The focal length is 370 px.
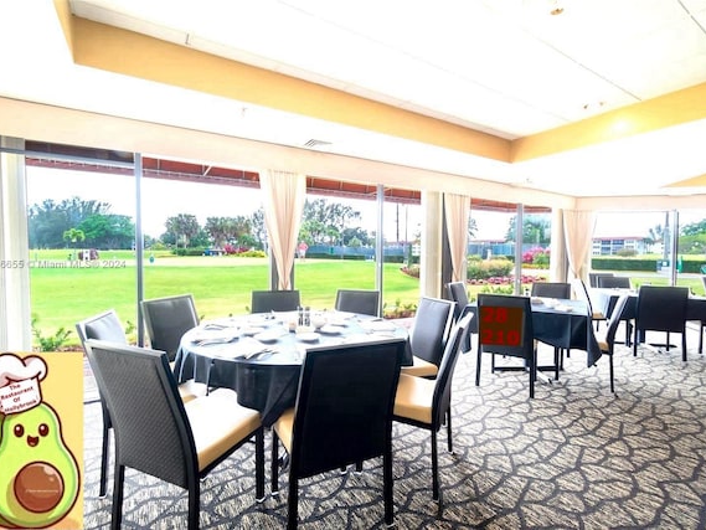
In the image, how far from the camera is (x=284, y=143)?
4.23 meters

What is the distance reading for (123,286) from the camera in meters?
3.85

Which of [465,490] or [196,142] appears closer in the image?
[465,490]

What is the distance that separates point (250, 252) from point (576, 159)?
169 inches

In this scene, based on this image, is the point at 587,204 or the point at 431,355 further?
the point at 587,204

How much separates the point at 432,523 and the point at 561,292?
395cm

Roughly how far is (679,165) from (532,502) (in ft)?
17.1

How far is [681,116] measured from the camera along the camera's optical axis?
10.2 feet

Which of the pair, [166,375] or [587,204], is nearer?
[166,375]

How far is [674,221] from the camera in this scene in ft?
23.7

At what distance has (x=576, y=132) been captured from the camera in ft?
13.0

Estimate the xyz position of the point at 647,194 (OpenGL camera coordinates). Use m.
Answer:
(5.97, 1.44, -7.27)

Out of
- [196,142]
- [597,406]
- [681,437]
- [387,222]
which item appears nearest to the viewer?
[681,437]

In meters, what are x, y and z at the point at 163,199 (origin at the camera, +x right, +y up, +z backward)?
(-2.13, 0.74, -4.19)

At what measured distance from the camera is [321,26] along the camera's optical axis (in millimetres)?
2368

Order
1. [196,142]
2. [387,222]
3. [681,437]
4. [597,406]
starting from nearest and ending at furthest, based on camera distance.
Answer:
[681,437]
[597,406]
[196,142]
[387,222]

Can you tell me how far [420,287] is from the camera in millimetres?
5989

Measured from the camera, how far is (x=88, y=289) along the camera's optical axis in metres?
4.41

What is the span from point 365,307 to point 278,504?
2.01 m

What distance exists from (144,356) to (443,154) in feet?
12.6

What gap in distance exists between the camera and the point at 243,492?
84.5 inches

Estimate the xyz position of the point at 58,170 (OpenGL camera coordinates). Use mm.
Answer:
(-2761, 887, -3537)

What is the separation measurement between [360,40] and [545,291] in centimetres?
392
